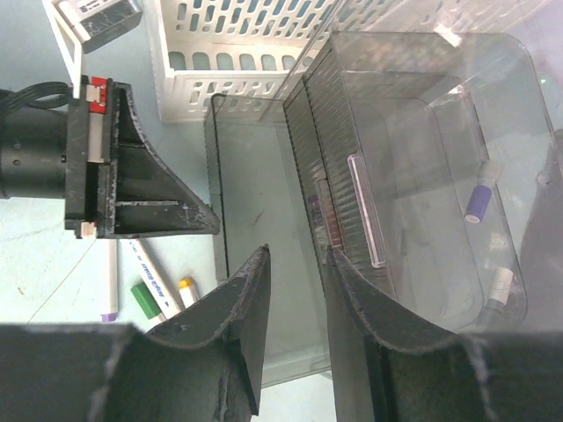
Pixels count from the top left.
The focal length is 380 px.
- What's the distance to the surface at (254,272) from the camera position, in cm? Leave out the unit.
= 11.3
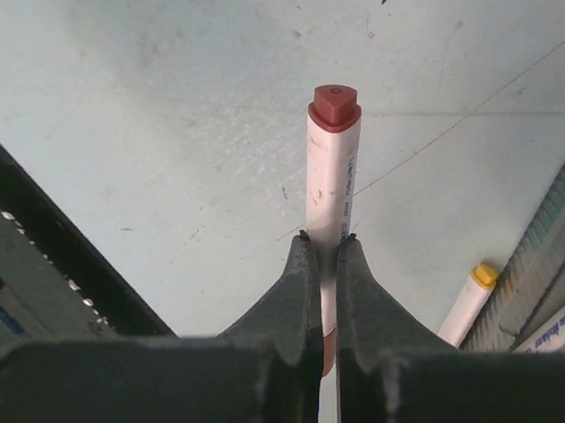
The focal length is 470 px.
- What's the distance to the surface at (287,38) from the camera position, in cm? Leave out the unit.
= 20.9
